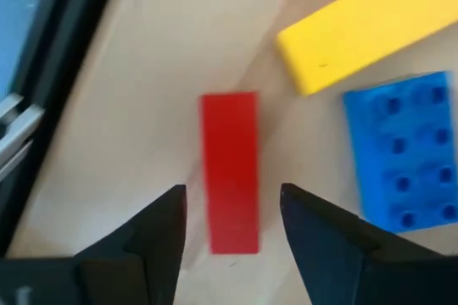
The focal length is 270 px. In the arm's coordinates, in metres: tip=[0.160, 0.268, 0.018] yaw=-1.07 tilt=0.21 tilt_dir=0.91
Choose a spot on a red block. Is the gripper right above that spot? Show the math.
Red block: pixel (230, 169)
Going straight down, the gripper lands at: (234, 189)
Gap right in the image: about -0.002 m
Gap up in the image: about 0.009 m
Image right, in the arm's axes = (cos(yaw), sin(yaw)) = (cos(-1.07), sin(-1.07)) = (0.480, -0.877)
Image up, in the arm's axes = (-sin(yaw), cos(yaw)) = (0.877, 0.480)
Move = gap right * image right + gap up * image up = -0.002 * (0.480, -0.877) + 0.009 * (0.877, 0.480) = (0.007, 0.006) m
Target = tip + move = (0.160, 0.268) + (0.007, 0.006) = (0.167, 0.274) m
Distance to move = sqrt(0.007^2 + 0.006^2) = 0.009 m
Lined up (within 0.02 m)? 0.009 < 0.02, so yes
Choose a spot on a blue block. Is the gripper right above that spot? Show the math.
Blue block: pixel (404, 152)
Going straight down, the gripper lands at: (234, 189)
Gap right in the image: about 0.067 m
Gap up in the image: about 0.018 m
Image right, in the arm's axes = (cos(yaw), sin(yaw)) = (cos(-1.07), sin(-1.07)) = (0.480, -0.877)
Image up, in the arm's axes = (-sin(yaw), cos(yaw)) = (0.877, 0.480)
Move = gap right * image right + gap up * image up = 0.067 * (0.480, -0.877) + 0.018 * (0.877, 0.480) = (0.048, -0.050) m
Target = tip + move = (0.160, 0.268) + (0.048, -0.050) = (0.208, 0.218) m
Distance to move = sqrt(0.048^2 + (-0.050)^2) = 0.069 m
Lined up (within 0.02 m)? 0.069 >= 0.02, so no
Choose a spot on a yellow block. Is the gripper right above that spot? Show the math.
Yellow block: pixel (371, 38)
Going straight down, the gripper lands at: (234, 189)
Gap right in the image: about 0.049 m
Gap up in the image: about 0.061 m
Image right, in the arm's axes = (cos(yaw), sin(yaw)) = (cos(-1.07), sin(-1.07)) = (0.480, -0.877)
Image up, in the arm's axes = (-sin(yaw), cos(yaw)) = (0.877, 0.480)
Move = gap right * image right + gap up * image up = 0.049 * (0.480, -0.877) + 0.061 * (0.877, 0.480) = (0.077, -0.014) m
Target = tip + move = (0.160, 0.268) + (0.077, -0.014) = (0.237, 0.254) m
Distance to move = sqrt(0.077^2 + (-0.014)^2) = 0.078 m
Lined up (within 0.02 m)? 0.078 >= 0.02, so no
